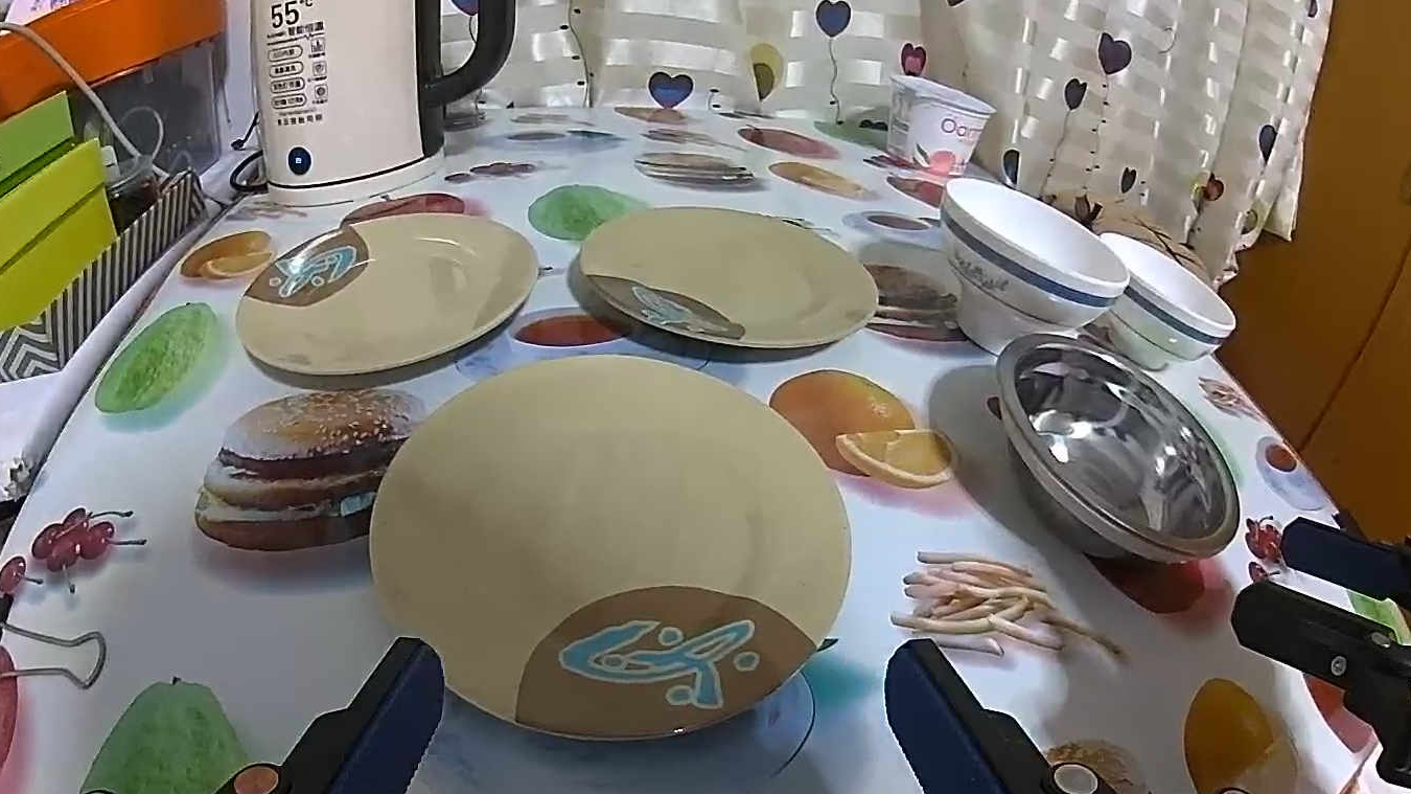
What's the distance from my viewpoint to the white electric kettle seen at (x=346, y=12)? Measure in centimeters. 29.5
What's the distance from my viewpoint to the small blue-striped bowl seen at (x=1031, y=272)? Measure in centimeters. 24.8
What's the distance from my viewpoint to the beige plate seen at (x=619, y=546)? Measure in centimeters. 19.8
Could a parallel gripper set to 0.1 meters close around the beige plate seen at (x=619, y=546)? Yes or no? no
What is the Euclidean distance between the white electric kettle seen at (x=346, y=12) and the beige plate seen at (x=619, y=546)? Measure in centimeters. 38.2
